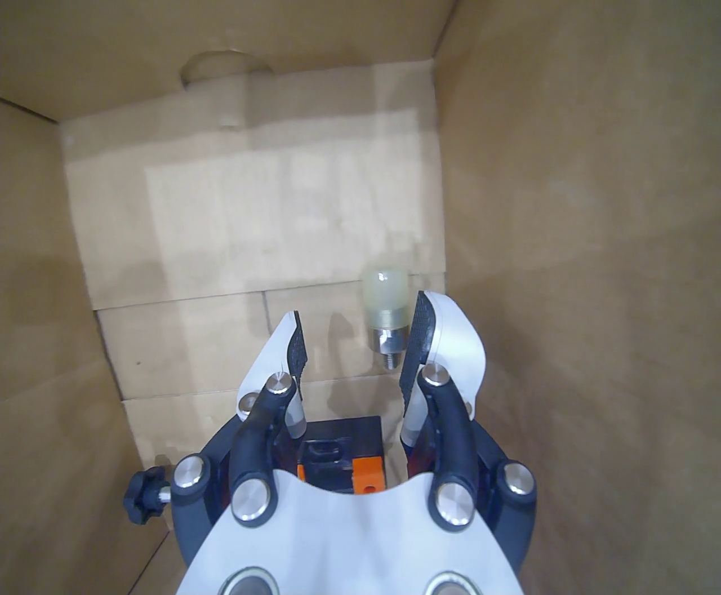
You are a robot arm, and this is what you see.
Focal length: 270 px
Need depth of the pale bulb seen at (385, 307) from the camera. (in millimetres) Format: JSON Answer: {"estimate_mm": 153}
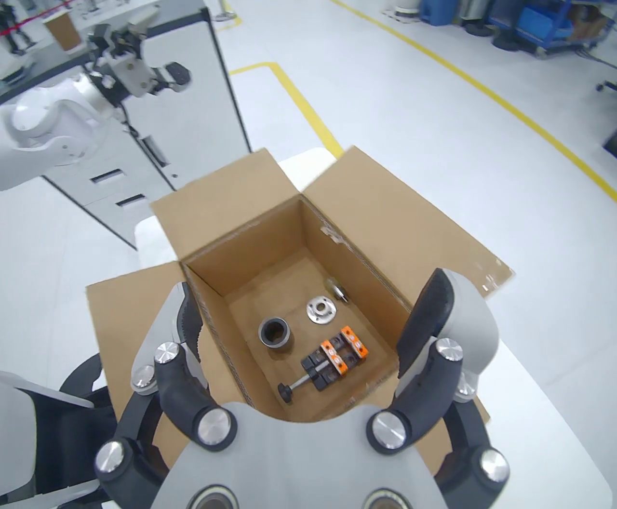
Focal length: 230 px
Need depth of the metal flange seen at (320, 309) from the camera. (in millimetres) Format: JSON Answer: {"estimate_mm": 465}
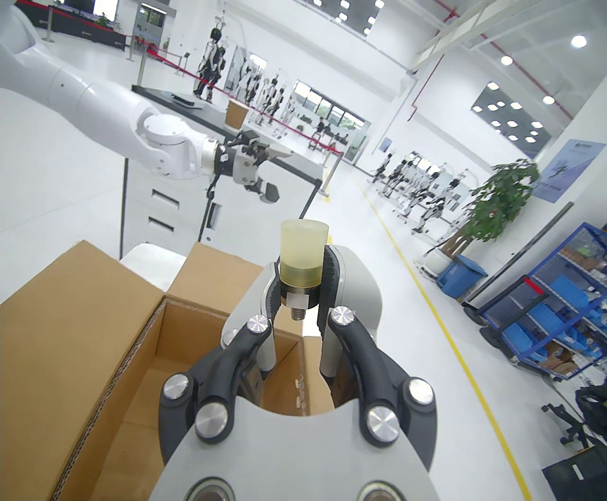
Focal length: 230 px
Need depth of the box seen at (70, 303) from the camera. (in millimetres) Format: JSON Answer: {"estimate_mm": 234}
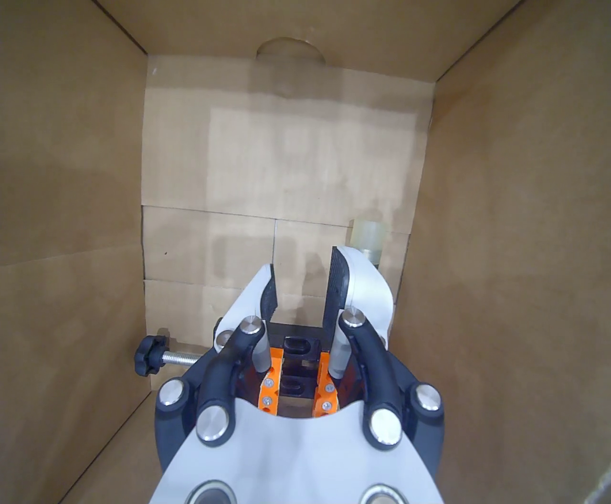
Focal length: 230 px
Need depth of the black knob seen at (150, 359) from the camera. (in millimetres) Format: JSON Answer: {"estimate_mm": 186}
